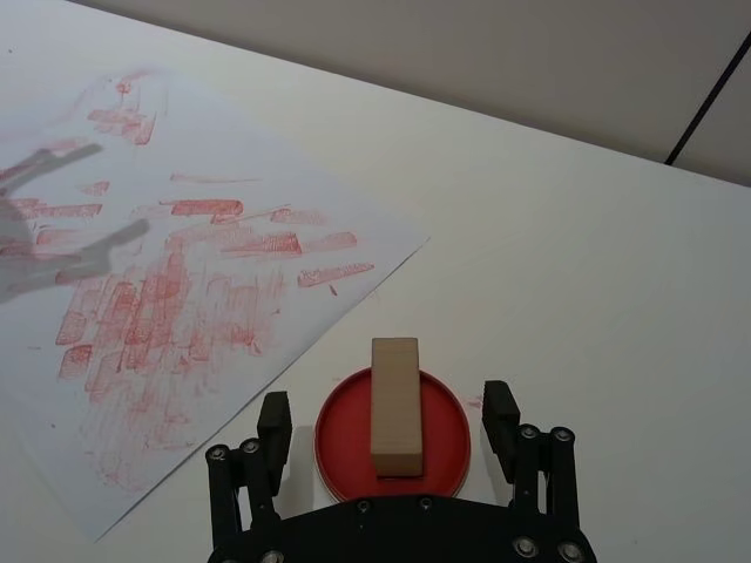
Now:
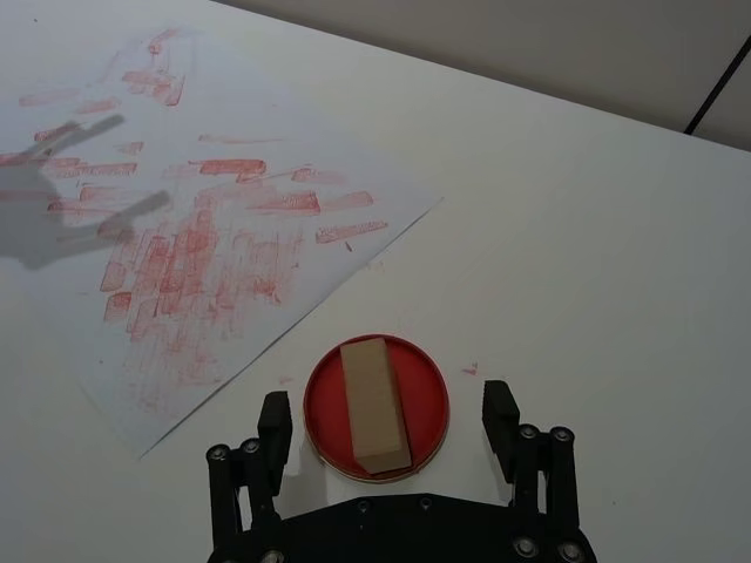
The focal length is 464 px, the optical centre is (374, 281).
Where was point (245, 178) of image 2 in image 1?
[221, 219]
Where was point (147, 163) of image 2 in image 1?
[113, 204]
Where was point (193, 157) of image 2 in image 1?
[163, 198]
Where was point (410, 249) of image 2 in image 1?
[399, 291]
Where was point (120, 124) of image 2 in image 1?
[84, 164]
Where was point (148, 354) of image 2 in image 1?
[110, 416]
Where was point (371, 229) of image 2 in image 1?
[357, 270]
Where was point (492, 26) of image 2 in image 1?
[471, 66]
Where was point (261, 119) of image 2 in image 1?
[237, 157]
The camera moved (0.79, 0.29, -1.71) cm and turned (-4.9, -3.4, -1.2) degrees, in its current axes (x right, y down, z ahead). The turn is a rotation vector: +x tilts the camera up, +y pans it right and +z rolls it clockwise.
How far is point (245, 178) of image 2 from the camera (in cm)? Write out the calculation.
Same point in image 1: (221, 219)
Lens distortion: small
Corrected for the turn = (221, 219) rotated by (4.9, 3.4, 1.2) degrees = (251, 177)
Parallax in x = 251 - 245 = 6 px, too small to triangulate
Estimated depth: about 28.9 cm
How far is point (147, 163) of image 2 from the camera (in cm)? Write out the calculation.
Same point in image 1: (113, 204)
Lens distortion: small
Corrected for the turn = (113, 204) rotated by (4.9, 3.4, 1.2) degrees = (146, 160)
Parallax in y = 160 - 163 = -3 px, too small to triangulate
Estimated depth: about 29.9 cm
